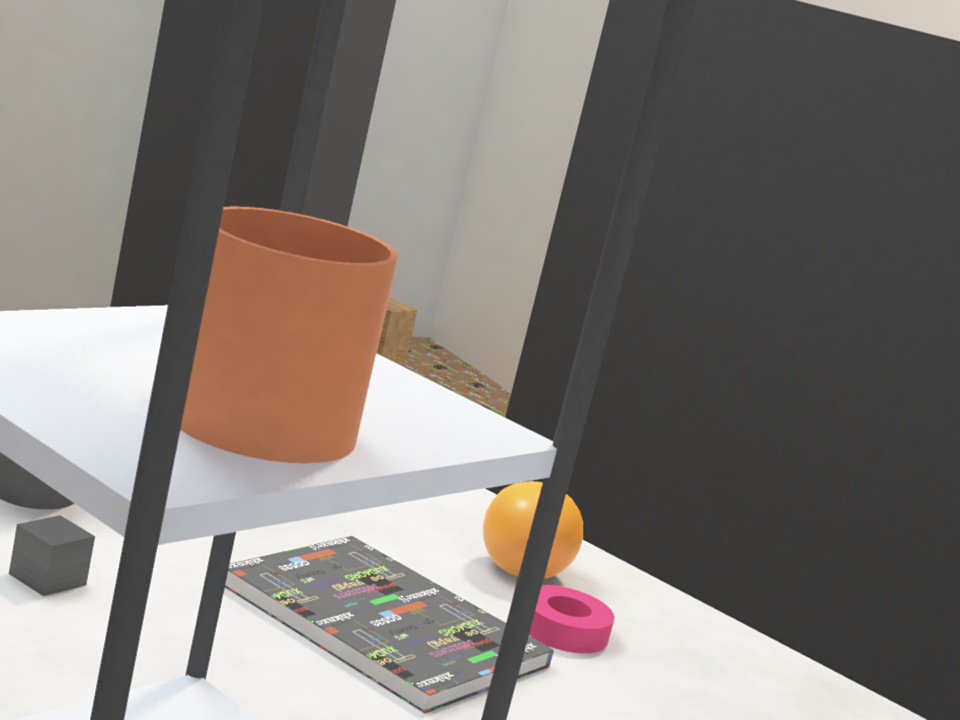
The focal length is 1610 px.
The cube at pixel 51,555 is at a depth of 99 centimeters.
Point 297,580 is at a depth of 107 centimeters.
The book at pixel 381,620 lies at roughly 104 centimeters from the camera.
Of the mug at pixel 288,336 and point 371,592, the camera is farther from point 371,592.
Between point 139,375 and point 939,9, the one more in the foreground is point 139,375.
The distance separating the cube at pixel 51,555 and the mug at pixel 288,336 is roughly 43 centimeters.
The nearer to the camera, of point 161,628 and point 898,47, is point 161,628.
